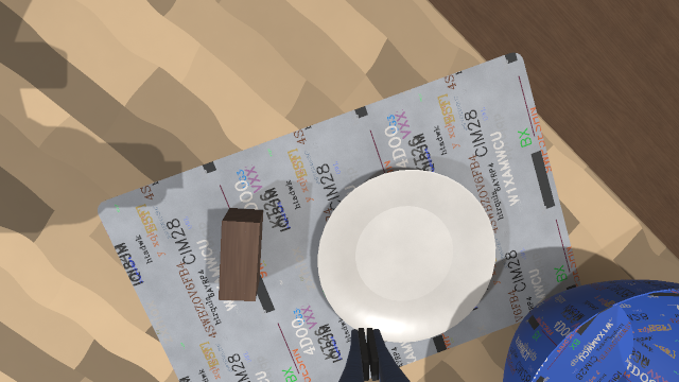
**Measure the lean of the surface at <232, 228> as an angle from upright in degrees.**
approx. 90°

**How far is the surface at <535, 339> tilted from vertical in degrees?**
approx. 17°

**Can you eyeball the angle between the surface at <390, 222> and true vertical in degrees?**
approx. 90°

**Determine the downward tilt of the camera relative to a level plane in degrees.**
approx. 78°

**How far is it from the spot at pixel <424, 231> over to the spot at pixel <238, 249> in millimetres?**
approx. 182 millimeters

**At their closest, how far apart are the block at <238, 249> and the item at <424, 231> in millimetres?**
approx. 54 millimeters

